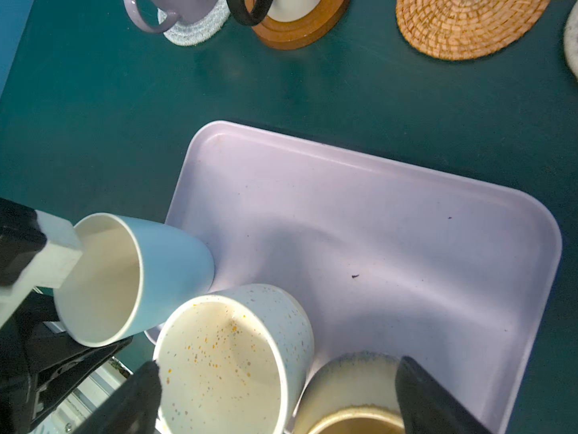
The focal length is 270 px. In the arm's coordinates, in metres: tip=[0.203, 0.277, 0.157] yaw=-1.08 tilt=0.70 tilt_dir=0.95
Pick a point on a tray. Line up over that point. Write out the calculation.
Tray: at (415, 256)
Where the gripper would land: (327, 310)
Offset right in the image ≈ 0.069 m
Offset up in the image ≈ 0.042 m
Image right, in the arm's axes = (cos(yaw), sin(yaw)) = (cos(-1.08), sin(-1.08)) = (0.471, -0.882)
Image up, in the arm's axes = (-sin(yaw), cos(yaw)) = (0.882, 0.471)
Move = offset right × image right + offset up × image up = 0.069 × (0.471, -0.882) + 0.042 × (0.882, 0.471) = (0.070, -0.041) m
Goal = tip + move = (0.203, 0.277) + (0.070, -0.041) = (0.273, 0.236) m
Distance to move = √(0.070² + (-0.041)²) = 0.081 m
Lined up to begin with (within 0.02 m)? 0.081 ≥ 0.02, so no
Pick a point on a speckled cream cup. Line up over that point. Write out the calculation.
Speckled cream cup: at (234, 346)
Where the gripper would land: (327, 310)
Offset right in the image ≈ -0.080 m
Offset up in the image ≈ -0.031 m
Image right, in the arm's axes = (cos(yaw), sin(yaw)) = (cos(-1.08), sin(-1.08)) = (0.471, -0.882)
Image up, in the arm's axes = (-sin(yaw), cos(yaw)) = (0.882, 0.471)
Move = offset right × image right + offset up × image up = -0.080 × (0.471, -0.882) + (-0.031) × (0.882, 0.471) = (-0.065, 0.056) m
Goal = tip + move = (0.203, 0.277) + (-0.065, 0.056) = (0.138, 0.333) m
Distance to move = √((-0.065)² + 0.056²) = 0.086 m
Lined up to begin with (within 0.02 m)? 0.086 ≥ 0.02, so no
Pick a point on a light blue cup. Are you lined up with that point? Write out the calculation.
Light blue cup: at (143, 266)
Where the gripper would land: (327, 310)
Offset right in the image ≈ -0.103 m
Offset up in the image ≈ 0.035 m
Image right, in the arm's axes = (cos(yaw), sin(yaw)) = (cos(-1.08), sin(-1.08)) = (0.471, -0.882)
Image up, in the arm's axes = (-sin(yaw), cos(yaw)) = (0.882, 0.471)
Move = offset right × image right + offset up × image up = -0.103 × (0.471, -0.882) + 0.035 × (0.882, 0.471) = (-0.018, 0.107) m
Goal = tip + move = (0.203, 0.277) + (-0.018, 0.107) = (0.185, 0.384) m
Distance to move = √((-0.018)² + 0.107²) = 0.109 m
Lined up (within 0.02 m)? 0.109 ≥ 0.02, so no
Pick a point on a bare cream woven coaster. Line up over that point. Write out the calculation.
Bare cream woven coaster: at (449, 28)
Where the gripper would land: (327, 310)
Offset right in the image ≈ 0.106 m
Offset up in the image ≈ 0.213 m
Image right, in the arm's axes = (cos(yaw), sin(yaw)) = (cos(-1.08), sin(-1.08)) = (0.471, -0.882)
Image up, in the arm's axes = (-sin(yaw), cos(yaw)) = (0.882, 0.471)
Move = offset right × image right + offset up × image up = 0.106 × (0.471, -0.882) + 0.213 × (0.882, 0.471) = (0.238, 0.007) m
Goal = tip + move = (0.203, 0.277) + (0.238, 0.007) = (0.441, 0.284) m
Distance to move = √(0.238² + 0.007²) = 0.238 m
Lined up to begin with (within 0.02 m)? 0.238 ≥ 0.02, so no
